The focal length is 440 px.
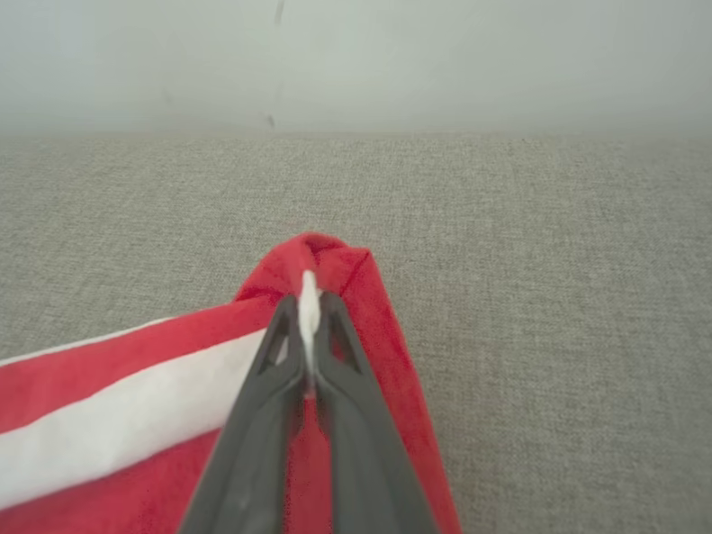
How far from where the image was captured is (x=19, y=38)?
0.36 meters

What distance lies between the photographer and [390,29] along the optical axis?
31.9cm

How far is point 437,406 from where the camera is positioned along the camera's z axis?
119mm

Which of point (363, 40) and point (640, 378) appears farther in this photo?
point (363, 40)

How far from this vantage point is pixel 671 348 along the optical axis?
124 millimetres

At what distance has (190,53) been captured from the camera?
0.35 meters

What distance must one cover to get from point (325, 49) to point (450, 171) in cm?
20.2

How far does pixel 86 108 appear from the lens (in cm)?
40.4

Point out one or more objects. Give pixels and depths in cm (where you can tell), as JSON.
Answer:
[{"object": "pale wall", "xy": [326, 27], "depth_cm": 32.4}, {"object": "garment", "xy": [379, 342]}]

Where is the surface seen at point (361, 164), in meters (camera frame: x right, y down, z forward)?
(0.002, -0.044, 0.195)

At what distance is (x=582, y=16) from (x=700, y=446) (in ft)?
0.93

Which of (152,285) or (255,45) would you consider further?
(255,45)

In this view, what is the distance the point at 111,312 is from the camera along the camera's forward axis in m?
0.15

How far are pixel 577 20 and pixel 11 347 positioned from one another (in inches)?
13.98

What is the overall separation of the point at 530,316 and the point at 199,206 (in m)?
0.13

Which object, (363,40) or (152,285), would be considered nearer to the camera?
(152,285)

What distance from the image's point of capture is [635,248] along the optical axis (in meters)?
0.15

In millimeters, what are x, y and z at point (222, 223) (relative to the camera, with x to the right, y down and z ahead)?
(-53, -17, 176)
